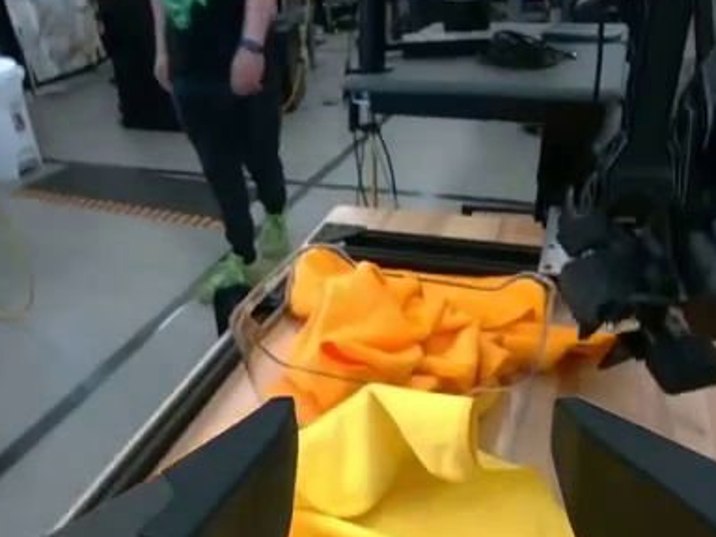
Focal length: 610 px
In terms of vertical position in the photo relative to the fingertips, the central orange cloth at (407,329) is further up.
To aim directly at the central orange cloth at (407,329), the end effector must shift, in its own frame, down.
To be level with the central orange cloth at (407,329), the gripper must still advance 386 mm.
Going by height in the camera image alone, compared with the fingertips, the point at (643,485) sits lower.
